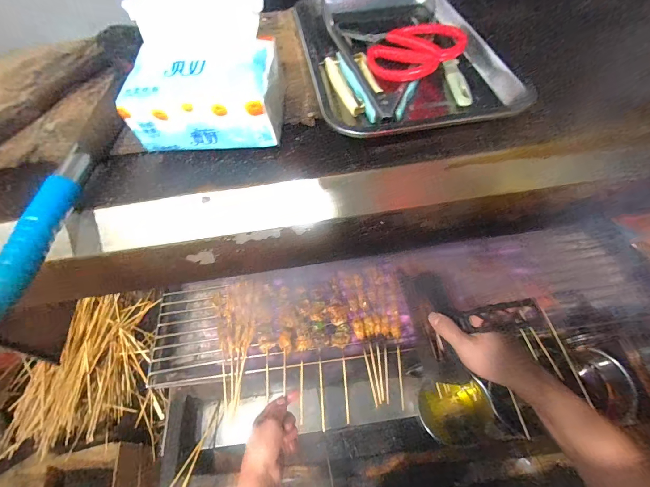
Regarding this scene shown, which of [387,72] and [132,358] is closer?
[387,72]

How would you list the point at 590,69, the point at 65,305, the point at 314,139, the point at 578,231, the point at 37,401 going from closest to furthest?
the point at 314,139 → the point at 65,305 → the point at 578,231 → the point at 37,401 → the point at 590,69

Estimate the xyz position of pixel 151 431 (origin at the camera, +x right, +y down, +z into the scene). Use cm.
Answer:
(-46.2, 50.2, 88.2)

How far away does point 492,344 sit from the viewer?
37.2 cm

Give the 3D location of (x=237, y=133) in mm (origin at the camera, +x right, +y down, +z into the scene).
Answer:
(-82, -103, 310)

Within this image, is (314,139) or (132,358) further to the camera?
(132,358)

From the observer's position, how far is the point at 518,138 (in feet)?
1.115

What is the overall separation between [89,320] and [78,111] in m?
0.819

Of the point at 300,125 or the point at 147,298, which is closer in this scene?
the point at 300,125

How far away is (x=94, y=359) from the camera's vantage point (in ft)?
2.903

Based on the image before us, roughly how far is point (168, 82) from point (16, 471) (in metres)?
1.506

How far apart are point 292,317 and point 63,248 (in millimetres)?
423

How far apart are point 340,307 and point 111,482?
0.635m

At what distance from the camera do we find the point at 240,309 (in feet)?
2.248

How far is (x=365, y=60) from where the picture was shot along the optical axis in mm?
372

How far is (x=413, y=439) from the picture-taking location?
2.328 feet

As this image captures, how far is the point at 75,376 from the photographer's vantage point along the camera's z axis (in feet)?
2.809

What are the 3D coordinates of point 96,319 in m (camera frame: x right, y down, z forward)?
(-0.673, 0.225, 0.975)

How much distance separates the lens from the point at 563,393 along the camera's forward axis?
1.124ft

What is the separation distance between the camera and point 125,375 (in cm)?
91.3

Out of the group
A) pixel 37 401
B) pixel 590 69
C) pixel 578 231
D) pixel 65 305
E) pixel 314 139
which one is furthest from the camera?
pixel 590 69

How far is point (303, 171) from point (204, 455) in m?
0.719

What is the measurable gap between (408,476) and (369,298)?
1.226 feet
